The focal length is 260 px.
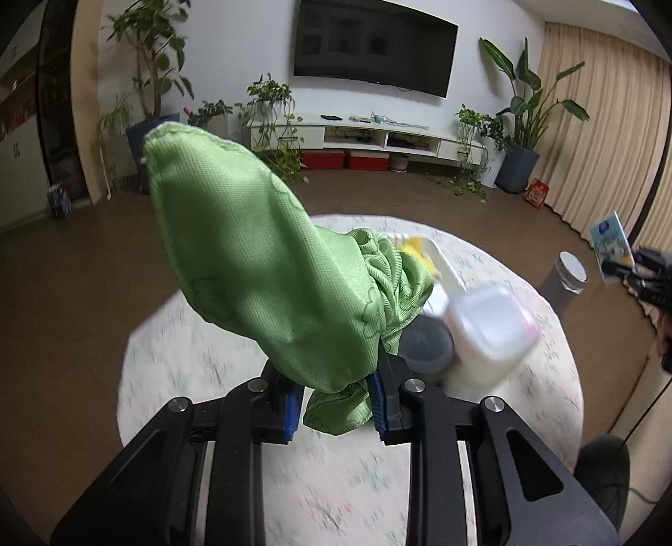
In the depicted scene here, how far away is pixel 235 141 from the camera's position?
1.672 m

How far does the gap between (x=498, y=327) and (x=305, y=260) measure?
0.764 feet

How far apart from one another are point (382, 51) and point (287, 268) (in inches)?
89.53

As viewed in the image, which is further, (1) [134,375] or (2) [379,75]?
(2) [379,75]

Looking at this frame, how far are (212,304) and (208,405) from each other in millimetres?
35

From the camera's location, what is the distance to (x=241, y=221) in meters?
0.053

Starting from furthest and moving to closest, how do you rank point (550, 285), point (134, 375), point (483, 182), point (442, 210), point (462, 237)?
point (483, 182) → point (442, 210) → point (462, 237) → point (550, 285) → point (134, 375)

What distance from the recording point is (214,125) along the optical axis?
1371 millimetres

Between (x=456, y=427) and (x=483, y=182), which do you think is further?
(x=483, y=182)

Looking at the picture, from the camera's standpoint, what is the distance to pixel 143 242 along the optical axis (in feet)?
3.817

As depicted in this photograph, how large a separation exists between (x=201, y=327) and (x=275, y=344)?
307 millimetres

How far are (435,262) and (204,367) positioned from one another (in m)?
0.405

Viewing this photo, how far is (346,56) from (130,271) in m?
2.008

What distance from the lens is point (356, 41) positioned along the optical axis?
1.423 meters

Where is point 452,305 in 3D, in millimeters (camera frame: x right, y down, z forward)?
(114, 32, 240)

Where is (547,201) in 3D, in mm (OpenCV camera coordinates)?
(2385, -786, 2196)

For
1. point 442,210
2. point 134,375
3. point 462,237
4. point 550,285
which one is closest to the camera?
point 134,375

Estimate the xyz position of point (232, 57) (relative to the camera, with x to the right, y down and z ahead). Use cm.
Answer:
(-73.6, -153.6, 131.3)

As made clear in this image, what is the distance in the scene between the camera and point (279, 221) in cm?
5.7

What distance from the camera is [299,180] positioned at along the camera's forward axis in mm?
1769

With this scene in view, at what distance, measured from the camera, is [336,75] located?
1.596 metres

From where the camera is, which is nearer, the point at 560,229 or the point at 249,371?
the point at 249,371

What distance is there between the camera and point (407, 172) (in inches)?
84.02
